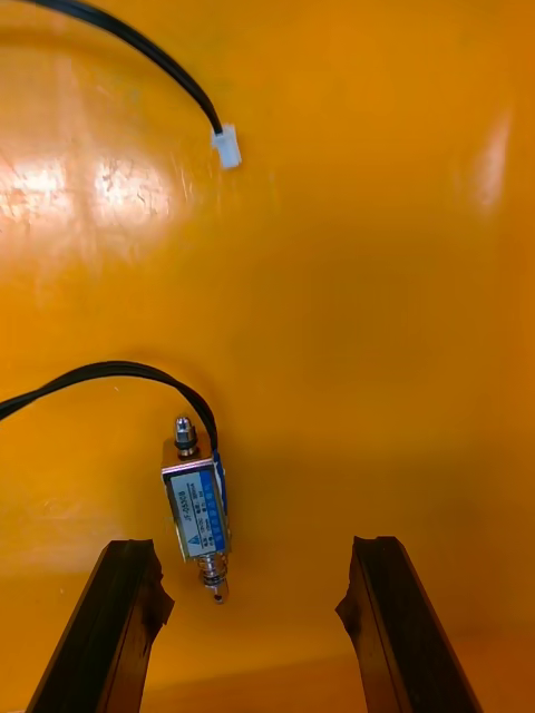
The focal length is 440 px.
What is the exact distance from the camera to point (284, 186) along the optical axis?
0.108 metres

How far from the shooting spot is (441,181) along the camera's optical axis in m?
0.113

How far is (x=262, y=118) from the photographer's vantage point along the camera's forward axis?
0.341 ft

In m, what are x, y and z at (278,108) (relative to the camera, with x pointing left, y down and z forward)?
(-0.005, -0.057, 0.104)

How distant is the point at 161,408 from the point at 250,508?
42 millimetres

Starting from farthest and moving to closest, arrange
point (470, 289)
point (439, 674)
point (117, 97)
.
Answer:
point (470, 289) → point (117, 97) → point (439, 674)

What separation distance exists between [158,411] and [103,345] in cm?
2.3

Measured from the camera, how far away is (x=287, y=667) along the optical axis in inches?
5.86

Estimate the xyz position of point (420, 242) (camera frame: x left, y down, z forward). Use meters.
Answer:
(-0.044, -0.028, 0.116)

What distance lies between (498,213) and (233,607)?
14.3cm

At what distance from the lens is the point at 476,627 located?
0.156 m

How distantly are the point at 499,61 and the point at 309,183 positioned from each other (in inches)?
2.19

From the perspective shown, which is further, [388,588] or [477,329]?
[477,329]

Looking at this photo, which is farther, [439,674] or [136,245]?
[136,245]

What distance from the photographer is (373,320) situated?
0.121 m

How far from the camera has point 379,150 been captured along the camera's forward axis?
0.109 m

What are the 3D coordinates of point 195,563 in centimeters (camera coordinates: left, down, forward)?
(1.9, 6.7, 13.4)

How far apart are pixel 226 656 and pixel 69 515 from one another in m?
0.074

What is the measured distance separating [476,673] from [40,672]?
0.144 m

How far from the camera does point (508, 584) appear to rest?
0.502 feet

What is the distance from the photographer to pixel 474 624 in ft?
0.510

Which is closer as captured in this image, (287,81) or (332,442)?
(287,81)

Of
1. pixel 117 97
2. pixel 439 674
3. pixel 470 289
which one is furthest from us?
pixel 470 289
